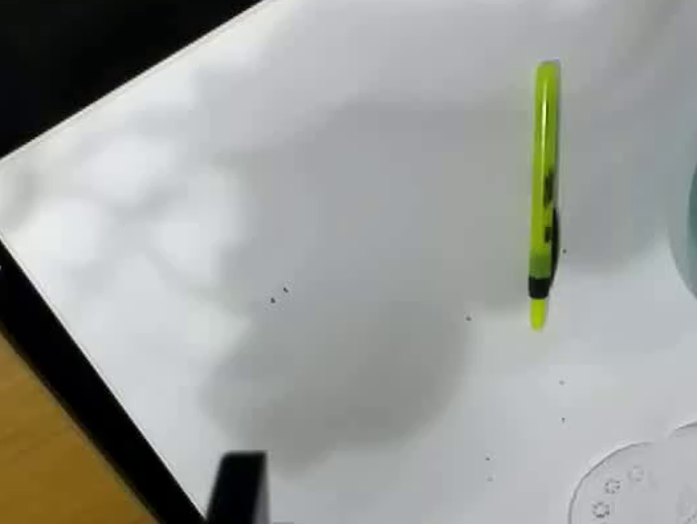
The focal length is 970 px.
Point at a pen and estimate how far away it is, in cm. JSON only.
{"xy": [545, 141], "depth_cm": 55.0}
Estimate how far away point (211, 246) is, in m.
0.571
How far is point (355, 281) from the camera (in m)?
0.584
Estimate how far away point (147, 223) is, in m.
0.563
